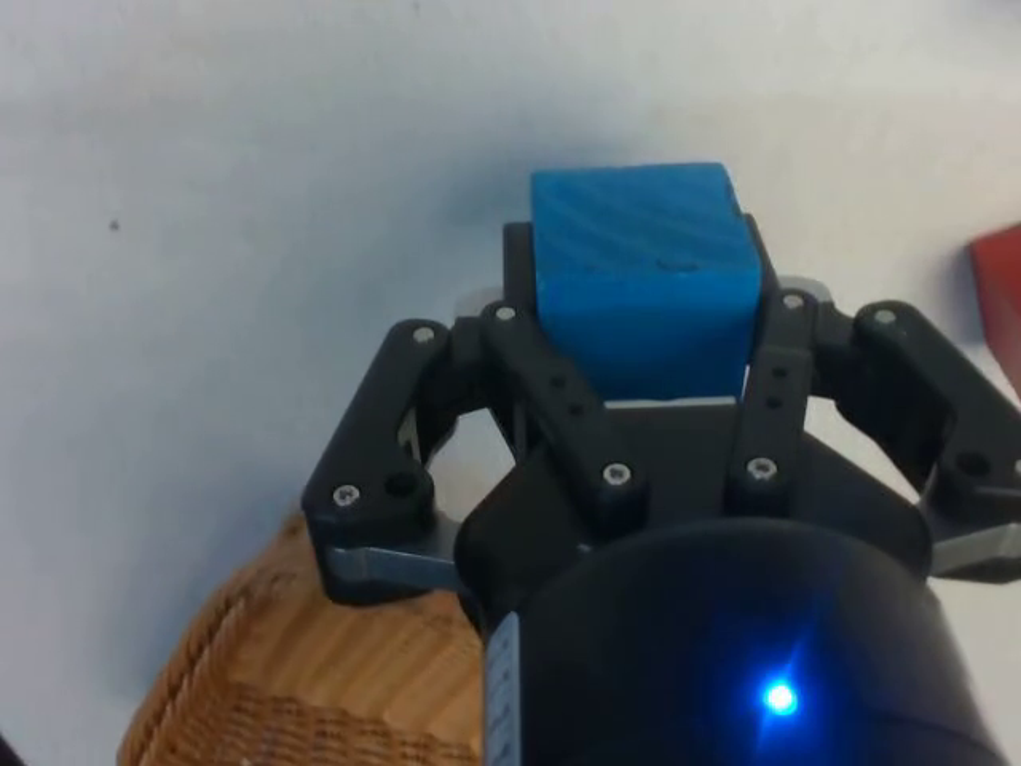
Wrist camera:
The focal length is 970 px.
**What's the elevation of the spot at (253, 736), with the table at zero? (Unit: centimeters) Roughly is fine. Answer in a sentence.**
Relative to the table, the height of the spot at (253, 736) is 3 cm.

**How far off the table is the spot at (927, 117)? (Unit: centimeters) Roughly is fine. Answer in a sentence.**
Relative to the table, the height of the spot at (927, 117) is 0 cm.

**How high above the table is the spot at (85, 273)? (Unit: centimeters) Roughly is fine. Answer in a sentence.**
The spot at (85, 273) is 0 cm above the table.

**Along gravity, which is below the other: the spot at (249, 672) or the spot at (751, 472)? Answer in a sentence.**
Of the spot at (249, 672) and the spot at (751, 472), the spot at (249, 672) is lower.

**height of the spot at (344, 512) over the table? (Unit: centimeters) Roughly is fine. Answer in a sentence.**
The spot at (344, 512) is 18 cm above the table.

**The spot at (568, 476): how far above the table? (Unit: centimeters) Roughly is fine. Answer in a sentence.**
The spot at (568, 476) is 17 cm above the table.

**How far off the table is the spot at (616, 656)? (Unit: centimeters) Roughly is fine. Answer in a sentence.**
The spot at (616, 656) is 21 cm above the table.

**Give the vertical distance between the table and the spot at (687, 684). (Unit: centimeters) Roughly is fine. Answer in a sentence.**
The spot at (687, 684) is 22 cm above the table.

